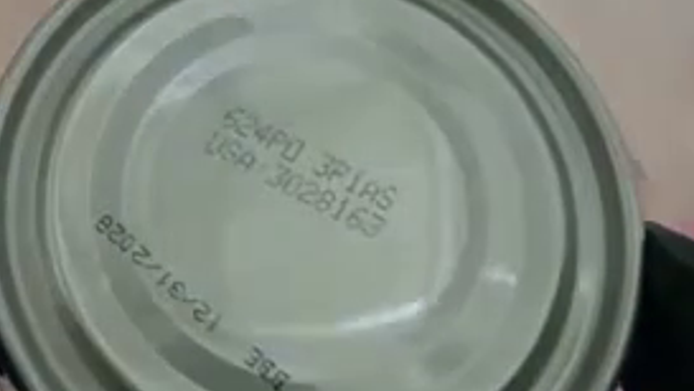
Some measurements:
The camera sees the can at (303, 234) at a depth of 9.1 cm.
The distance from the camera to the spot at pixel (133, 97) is 9.2 cm.
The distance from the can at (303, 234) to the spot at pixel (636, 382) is 4.2 cm.
